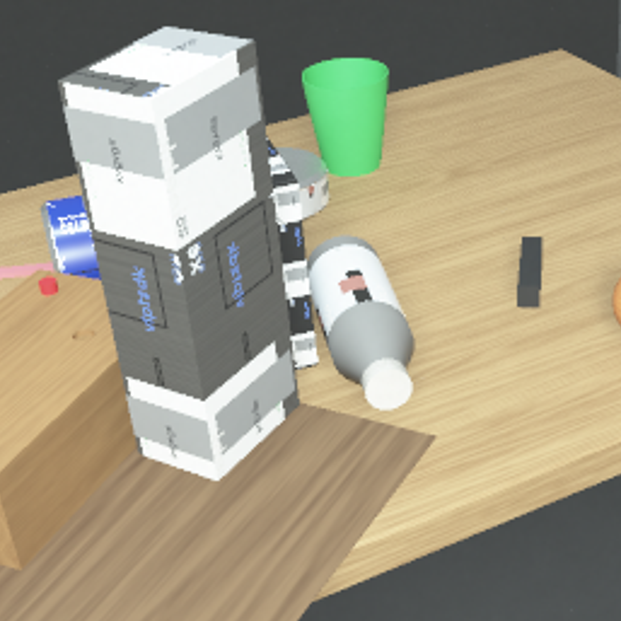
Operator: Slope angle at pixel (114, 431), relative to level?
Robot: 90 degrees
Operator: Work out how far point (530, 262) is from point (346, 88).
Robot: 29.6 centimetres
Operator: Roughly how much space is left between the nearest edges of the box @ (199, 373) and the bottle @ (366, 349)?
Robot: 2.7 centimetres
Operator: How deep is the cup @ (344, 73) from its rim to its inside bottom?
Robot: 8.0 centimetres
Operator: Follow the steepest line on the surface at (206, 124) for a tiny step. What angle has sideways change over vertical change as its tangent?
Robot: 0 degrees
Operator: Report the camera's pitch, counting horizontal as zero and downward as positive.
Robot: 31 degrees
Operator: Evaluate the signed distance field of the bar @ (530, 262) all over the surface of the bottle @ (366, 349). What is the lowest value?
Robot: 9.1 centimetres
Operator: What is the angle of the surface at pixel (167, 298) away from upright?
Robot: 0 degrees
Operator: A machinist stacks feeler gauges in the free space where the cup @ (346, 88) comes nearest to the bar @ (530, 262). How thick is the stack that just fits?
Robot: 19.9 centimetres
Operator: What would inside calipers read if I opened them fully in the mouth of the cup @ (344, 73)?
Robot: 7.1 centimetres
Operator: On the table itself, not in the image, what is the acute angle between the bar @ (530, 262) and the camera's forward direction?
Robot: 13 degrees
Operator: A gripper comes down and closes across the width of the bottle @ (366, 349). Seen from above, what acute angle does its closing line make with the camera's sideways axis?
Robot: 6 degrees
